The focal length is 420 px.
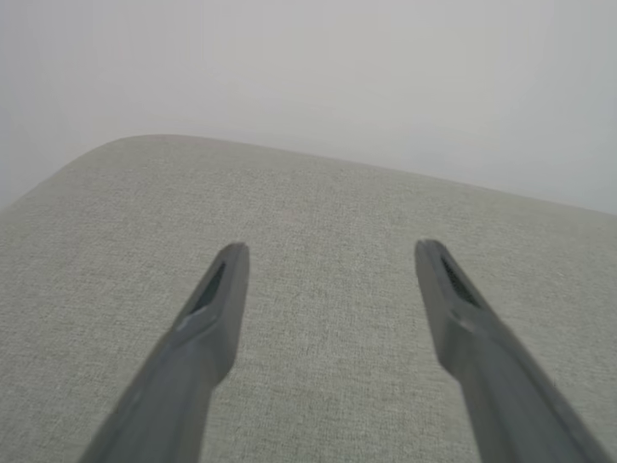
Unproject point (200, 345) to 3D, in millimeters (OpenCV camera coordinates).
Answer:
(-20, 20, 79)

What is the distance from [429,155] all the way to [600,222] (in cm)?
26.2

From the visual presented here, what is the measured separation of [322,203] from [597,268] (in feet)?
0.791

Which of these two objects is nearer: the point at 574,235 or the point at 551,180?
the point at 574,235

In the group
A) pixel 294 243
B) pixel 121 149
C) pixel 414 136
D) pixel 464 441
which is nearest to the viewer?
pixel 464 441

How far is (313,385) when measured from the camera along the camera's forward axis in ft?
0.765

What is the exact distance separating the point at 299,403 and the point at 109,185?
280mm

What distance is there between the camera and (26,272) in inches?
11.56

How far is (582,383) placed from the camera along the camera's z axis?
0.809 feet

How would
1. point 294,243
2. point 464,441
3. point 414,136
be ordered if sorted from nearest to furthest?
point 464,441 → point 294,243 → point 414,136

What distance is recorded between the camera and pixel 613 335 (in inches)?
10.96

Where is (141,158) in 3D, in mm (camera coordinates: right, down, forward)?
(-177, -78, 446)

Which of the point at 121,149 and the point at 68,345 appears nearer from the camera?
the point at 68,345

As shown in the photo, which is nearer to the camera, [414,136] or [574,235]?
[574,235]

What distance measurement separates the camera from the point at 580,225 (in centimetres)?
40.7

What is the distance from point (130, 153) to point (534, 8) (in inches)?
20.63

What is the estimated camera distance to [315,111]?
60.7 centimetres

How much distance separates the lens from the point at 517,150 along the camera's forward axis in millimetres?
606

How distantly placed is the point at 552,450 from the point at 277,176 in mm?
381

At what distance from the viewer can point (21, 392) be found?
22.2 centimetres

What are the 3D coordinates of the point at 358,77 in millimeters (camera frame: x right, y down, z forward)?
(70, -220, 572)

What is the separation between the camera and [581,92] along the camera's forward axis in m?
0.549

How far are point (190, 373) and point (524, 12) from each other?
1.976 feet
